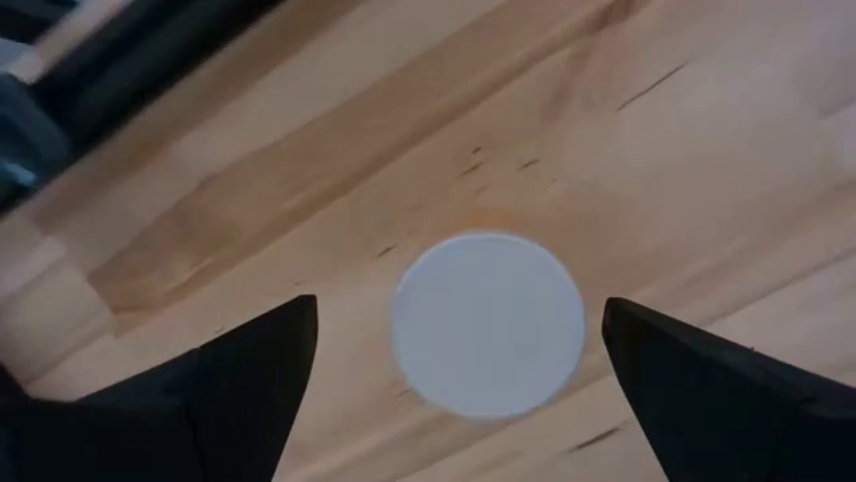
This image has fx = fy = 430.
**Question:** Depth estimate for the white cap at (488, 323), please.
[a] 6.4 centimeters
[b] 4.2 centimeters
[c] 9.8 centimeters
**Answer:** c

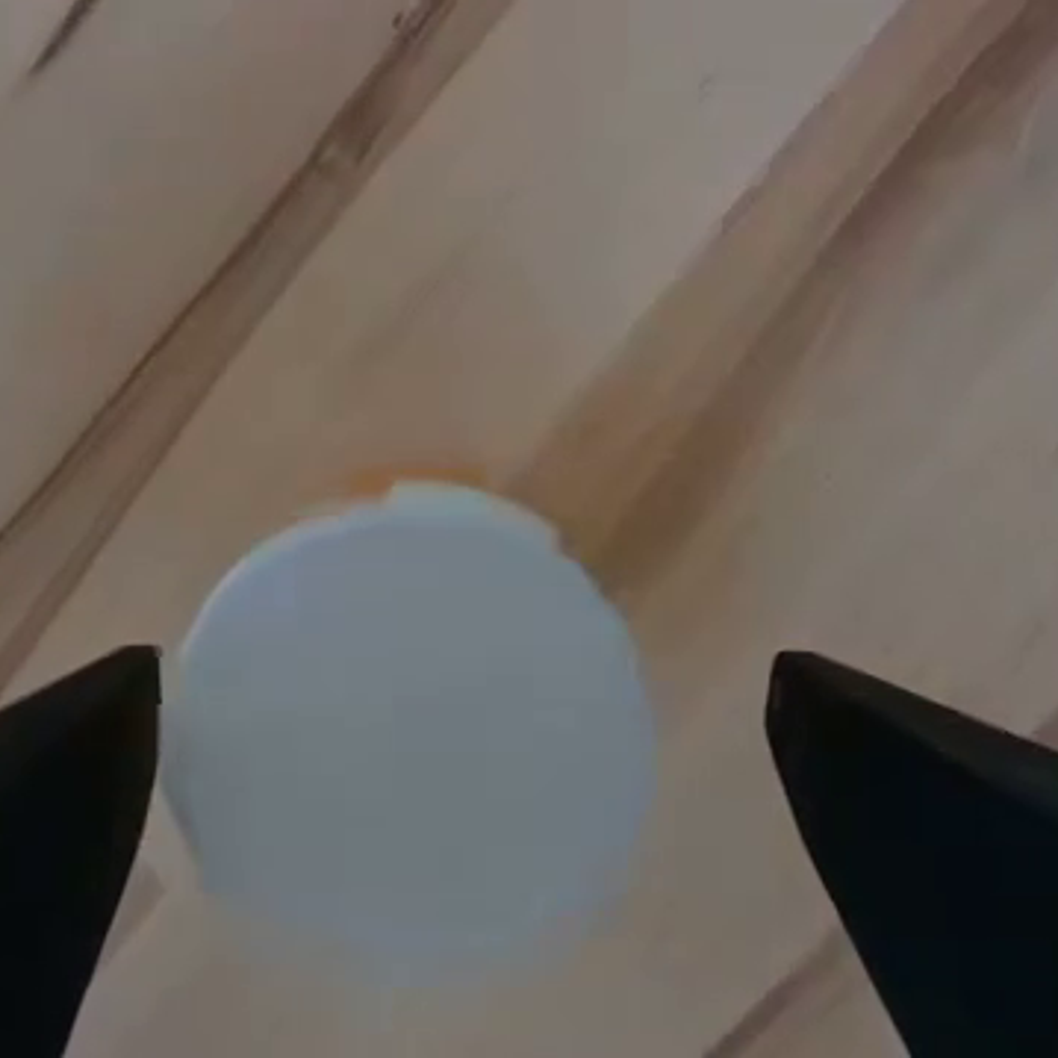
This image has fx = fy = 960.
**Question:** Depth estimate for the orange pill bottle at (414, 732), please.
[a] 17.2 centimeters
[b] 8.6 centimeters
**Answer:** b

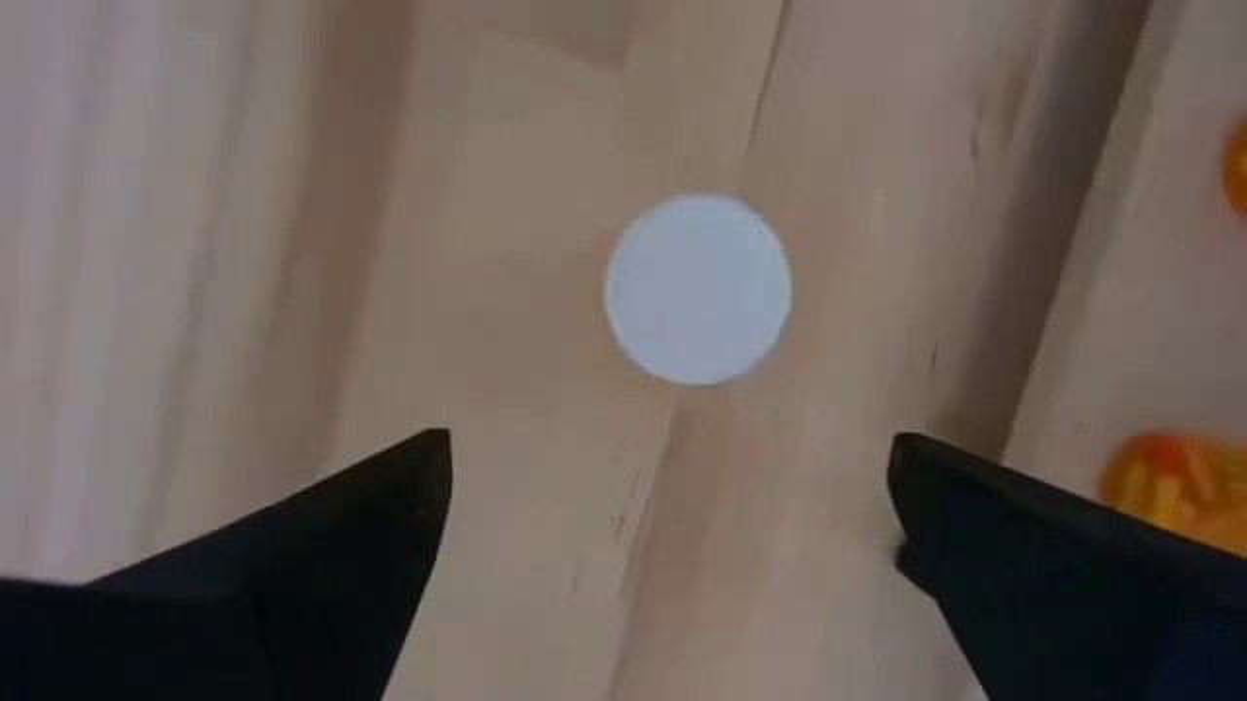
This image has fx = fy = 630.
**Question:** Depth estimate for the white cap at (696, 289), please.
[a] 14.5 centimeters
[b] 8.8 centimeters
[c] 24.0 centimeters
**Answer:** a

